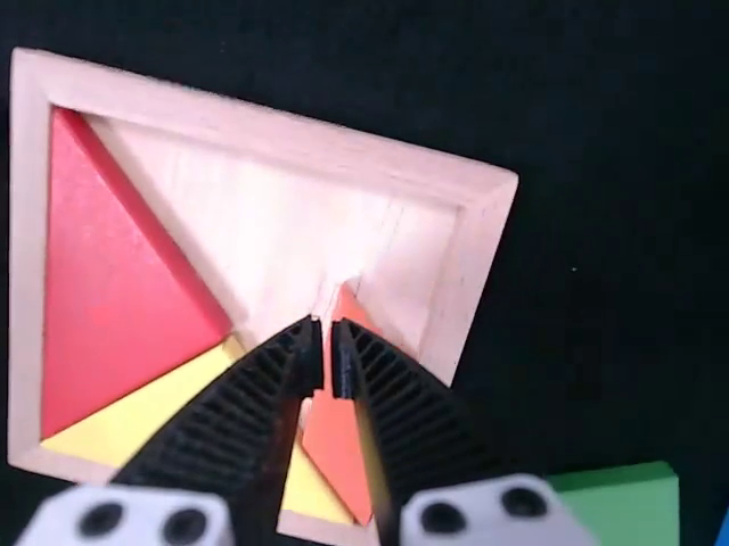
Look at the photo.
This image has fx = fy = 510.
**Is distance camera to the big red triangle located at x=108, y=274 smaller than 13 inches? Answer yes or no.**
Yes

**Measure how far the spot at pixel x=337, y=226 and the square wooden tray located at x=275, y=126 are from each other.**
1.2 inches

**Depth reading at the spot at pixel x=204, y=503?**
3.0 inches

